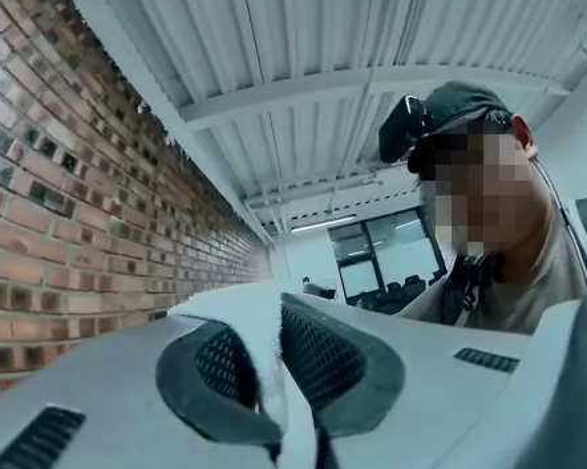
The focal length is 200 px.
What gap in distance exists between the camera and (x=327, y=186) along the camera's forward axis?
2699 millimetres

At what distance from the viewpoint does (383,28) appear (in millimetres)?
874

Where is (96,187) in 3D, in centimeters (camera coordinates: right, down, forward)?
(-58.2, -11.6, 42.3)

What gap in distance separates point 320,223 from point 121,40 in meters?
3.688

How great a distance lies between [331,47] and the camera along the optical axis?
3.227ft

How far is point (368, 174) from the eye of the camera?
2343 mm

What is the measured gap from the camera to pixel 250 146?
179.8 cm

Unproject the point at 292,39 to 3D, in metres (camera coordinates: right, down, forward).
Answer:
(0.029, -1.176, 0.882)

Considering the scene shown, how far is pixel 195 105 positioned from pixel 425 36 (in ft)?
6.018

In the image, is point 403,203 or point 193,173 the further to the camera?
point 403,203

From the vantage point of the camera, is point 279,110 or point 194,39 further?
point 279,110

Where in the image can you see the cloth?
[260,340]

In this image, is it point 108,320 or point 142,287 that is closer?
point 108,320

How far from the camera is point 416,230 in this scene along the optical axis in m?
4.530

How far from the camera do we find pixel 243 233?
236.7cm

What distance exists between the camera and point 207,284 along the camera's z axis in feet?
3.772

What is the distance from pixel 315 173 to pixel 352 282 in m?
2.755

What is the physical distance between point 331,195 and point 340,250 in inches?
70.47
